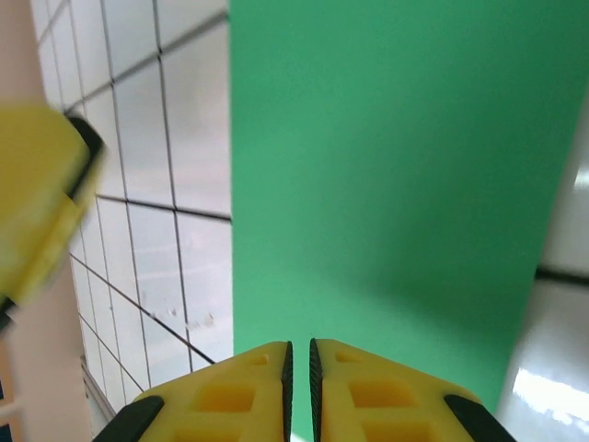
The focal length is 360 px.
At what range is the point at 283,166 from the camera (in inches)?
6.20

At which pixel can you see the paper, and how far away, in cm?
(386,157), 11.9 cm

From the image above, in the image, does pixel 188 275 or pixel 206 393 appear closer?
pixel 206 393

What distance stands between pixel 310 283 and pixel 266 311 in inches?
1.59

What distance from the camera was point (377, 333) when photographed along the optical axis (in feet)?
0.44

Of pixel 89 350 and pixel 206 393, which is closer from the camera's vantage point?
pixel 206 393

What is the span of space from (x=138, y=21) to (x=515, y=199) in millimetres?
260

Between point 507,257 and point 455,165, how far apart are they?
0.03 m

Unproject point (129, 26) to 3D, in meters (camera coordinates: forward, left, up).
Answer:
(0.259, 0.119, 0.143)

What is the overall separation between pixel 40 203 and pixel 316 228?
0.312 ft

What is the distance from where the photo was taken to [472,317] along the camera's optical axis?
0.347ft

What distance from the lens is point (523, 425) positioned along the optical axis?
0.328 ft

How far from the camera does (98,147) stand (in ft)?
0.37

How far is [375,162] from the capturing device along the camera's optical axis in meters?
0.12

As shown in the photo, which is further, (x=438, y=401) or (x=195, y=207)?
(x=195, y=207)

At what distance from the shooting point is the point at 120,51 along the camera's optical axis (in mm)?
280

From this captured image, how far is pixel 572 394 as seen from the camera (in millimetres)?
90

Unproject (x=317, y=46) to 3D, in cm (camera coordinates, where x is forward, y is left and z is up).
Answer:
(13.3, -0.9, 6.6)
